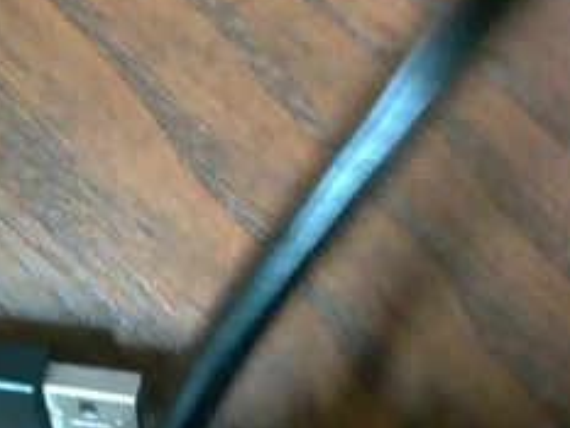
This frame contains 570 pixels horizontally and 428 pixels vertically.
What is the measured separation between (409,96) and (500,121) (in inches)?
0.44

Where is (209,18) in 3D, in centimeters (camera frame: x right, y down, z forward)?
(-1.1, -2.7, 11.3)

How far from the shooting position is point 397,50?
0.365 ft

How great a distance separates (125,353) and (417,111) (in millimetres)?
49

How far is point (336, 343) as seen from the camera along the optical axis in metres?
0.105

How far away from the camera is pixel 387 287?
0.106m

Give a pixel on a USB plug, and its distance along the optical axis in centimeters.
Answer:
(25,397), 9.5 centimeters

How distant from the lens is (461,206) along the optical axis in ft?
0.354

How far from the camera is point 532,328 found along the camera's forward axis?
105 millimetres

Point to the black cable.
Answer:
[353, 152]

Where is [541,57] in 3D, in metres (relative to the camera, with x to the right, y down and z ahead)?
(0.031, -0.019, 0.111)

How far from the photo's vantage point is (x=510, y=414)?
10.3 centimetres

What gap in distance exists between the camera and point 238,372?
0.343 ft

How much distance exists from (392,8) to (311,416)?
0.054 metres

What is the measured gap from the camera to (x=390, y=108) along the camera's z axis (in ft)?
0.361
